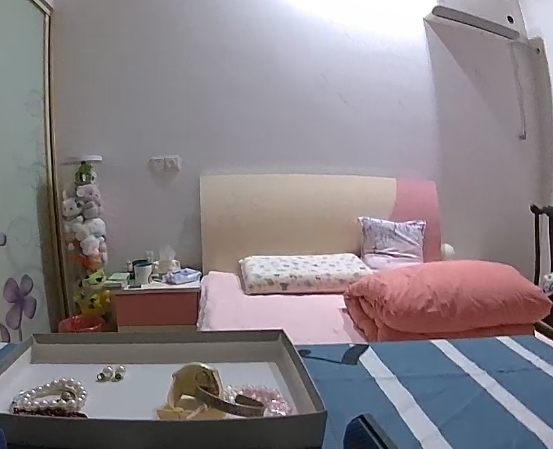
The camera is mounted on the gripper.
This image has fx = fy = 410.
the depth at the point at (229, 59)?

2.289 m

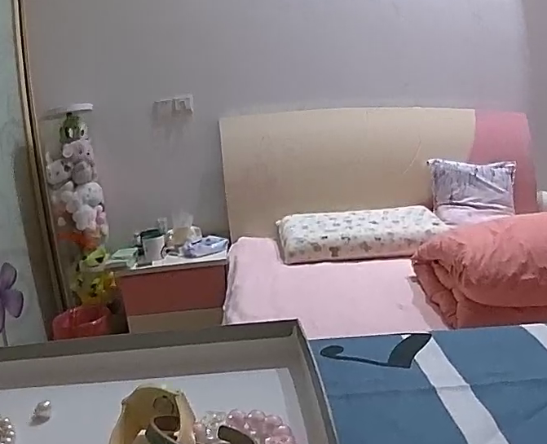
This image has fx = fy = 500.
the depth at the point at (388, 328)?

1.215 m

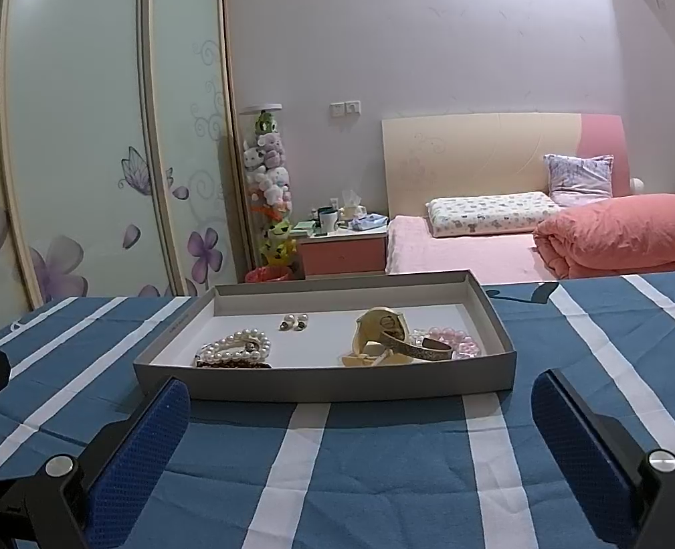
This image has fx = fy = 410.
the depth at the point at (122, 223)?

1.374 m

